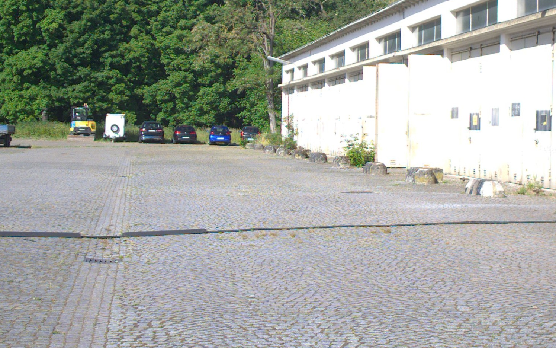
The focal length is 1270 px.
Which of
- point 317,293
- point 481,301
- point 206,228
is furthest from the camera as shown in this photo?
point 206,228

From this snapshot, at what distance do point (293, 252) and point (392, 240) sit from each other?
183cm

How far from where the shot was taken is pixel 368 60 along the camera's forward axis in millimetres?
55146

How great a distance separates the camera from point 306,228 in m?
18.8

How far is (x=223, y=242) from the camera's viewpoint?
16980 mm

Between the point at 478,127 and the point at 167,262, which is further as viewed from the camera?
the point at 478,127

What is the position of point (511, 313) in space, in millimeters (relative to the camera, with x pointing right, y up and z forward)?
(1920, -1136, 10446)

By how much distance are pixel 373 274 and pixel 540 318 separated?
3315mm

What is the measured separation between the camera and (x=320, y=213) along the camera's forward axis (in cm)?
2161

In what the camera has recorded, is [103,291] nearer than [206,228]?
Yes

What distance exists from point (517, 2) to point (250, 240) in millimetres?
16660

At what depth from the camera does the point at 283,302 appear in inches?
442

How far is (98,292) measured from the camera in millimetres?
12181

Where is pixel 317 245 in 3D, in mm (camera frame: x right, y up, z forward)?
(505, -913, 16447)

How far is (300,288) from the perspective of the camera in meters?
12.3

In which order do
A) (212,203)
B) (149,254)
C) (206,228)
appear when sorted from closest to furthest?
(149,254) → (206,228) → (212,203)

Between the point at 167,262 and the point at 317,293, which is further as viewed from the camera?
the point at 167,262

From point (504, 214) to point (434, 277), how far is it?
28.6 ft

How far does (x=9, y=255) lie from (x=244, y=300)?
4548mm

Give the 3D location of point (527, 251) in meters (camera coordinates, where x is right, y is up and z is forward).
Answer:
(3.00, -0.93, 15.29)

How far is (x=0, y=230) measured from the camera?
17.8 meters

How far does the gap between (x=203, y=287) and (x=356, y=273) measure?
183 centimetres

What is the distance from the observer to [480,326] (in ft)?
31.9
